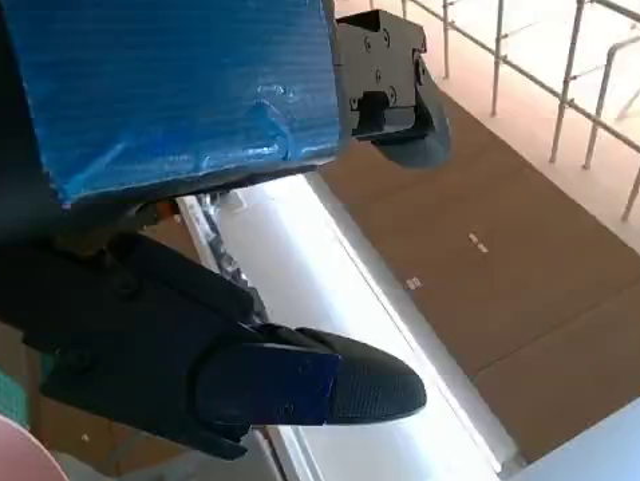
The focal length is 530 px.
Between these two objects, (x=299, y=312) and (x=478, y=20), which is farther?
(x=478, y=20)

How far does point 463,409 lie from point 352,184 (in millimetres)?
1221

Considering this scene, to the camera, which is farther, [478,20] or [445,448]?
[478,20]

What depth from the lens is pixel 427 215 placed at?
2433mm

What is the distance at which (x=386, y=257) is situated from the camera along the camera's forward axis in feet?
7.680

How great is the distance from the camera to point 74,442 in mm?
1820

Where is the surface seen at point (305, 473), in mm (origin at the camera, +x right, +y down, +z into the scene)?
(-51, 858, 1917)

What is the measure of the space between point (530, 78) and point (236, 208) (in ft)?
5.990

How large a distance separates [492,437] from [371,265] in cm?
89.2

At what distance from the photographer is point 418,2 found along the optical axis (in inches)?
142.21

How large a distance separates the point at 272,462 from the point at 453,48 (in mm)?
2864

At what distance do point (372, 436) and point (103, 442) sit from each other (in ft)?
3.233

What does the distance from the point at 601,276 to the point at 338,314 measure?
1.110 meters

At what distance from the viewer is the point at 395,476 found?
6.445ft

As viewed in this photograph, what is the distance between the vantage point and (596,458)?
0.912m

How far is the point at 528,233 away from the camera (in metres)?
2.258

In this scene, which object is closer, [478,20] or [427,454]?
[427,454]

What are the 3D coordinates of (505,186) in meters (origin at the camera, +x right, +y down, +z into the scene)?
(0.878, -0.253, 2.446)

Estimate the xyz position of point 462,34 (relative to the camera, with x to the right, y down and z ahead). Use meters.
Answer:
(0.922, -1.331, 3.358)

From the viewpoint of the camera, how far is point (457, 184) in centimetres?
251.3

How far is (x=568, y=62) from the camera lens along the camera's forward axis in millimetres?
2724
